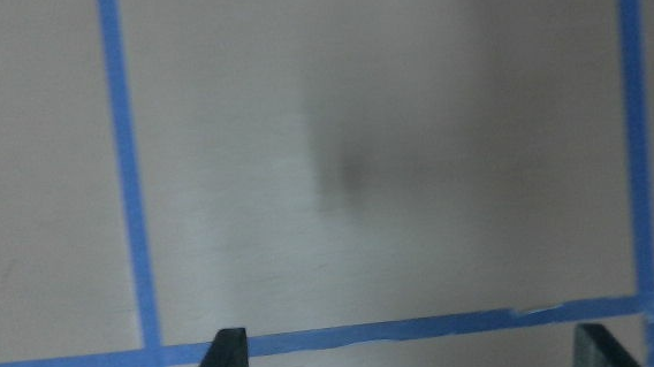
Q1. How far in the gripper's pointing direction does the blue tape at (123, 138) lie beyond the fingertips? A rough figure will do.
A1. 106 mm

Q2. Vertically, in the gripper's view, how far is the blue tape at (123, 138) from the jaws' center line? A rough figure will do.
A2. 49 mm up

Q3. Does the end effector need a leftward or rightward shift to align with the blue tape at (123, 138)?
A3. left

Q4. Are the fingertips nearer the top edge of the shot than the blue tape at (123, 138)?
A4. no

